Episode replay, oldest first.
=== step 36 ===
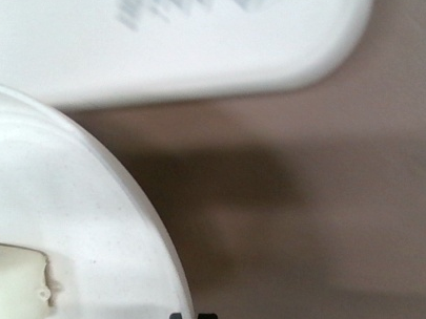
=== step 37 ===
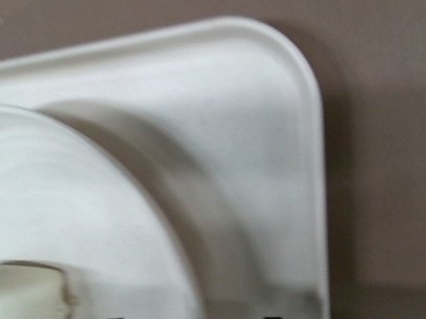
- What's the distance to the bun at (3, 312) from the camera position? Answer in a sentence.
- It's roughly 175mm from the lens.
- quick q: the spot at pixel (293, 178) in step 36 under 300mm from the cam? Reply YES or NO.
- YES
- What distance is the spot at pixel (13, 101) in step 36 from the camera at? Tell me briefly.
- Around 159mm.
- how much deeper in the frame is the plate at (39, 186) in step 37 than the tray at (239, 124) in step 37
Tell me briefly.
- 41mm.
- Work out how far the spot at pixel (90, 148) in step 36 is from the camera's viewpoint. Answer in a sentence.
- I'd estimate 143mm.
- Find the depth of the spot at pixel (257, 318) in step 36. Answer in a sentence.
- It's 194mm away.
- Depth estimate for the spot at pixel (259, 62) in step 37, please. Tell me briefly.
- About 154mm from the camera.
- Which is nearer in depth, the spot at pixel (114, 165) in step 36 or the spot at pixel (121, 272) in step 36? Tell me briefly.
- Going with the spot at pixel (114, 165) in step 36.
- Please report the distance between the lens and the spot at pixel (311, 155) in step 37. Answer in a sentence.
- Its depth is about 149mm.
